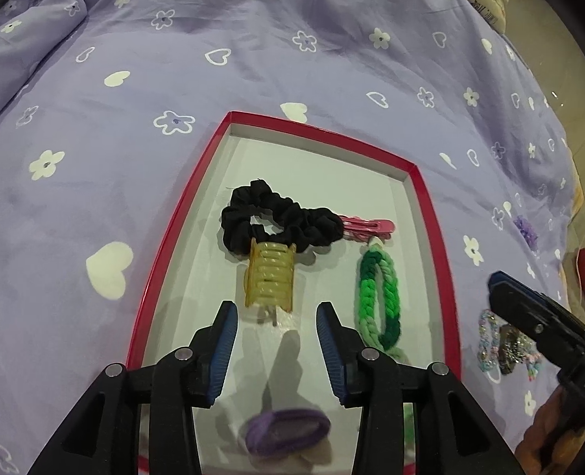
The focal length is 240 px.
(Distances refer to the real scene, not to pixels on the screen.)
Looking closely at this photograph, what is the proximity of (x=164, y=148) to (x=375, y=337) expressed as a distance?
0.735 ft

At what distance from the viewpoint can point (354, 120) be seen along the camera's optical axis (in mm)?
282

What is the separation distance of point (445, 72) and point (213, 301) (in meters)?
0.556

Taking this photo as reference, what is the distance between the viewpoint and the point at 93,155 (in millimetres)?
154

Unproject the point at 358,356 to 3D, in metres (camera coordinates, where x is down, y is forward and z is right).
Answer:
(0.042, 0.076, 0.024)

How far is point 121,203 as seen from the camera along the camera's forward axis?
14.6 cm

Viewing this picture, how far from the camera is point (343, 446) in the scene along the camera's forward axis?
11.0cm

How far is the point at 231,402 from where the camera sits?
112 mm

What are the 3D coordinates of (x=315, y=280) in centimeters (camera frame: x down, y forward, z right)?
(3.0, 16.9, 1.6)

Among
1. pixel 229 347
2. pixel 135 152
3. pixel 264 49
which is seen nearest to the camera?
pixel 229 347

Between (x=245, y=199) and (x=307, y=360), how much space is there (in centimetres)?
11.7

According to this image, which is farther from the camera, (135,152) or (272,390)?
(135,152)

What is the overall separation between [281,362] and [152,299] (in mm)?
84

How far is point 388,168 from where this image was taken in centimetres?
24.9

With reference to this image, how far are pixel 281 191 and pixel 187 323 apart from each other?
12.7 cm

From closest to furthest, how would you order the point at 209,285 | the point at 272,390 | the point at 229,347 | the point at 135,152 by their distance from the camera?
1. the point at 229,347
2. the point at 272,390
3. the point at 209,285
4. the point at 135,152

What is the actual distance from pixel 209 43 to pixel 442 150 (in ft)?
1.274

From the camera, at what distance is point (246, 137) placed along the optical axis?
0.741 ft

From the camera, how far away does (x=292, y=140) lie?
232 millimetres

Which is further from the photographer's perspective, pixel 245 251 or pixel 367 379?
pixel 245 251

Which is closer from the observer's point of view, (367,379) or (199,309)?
(367,379)

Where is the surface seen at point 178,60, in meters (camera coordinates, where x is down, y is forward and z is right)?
(-0.243, 0.236, -0.147)

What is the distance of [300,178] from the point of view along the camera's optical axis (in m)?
0.216
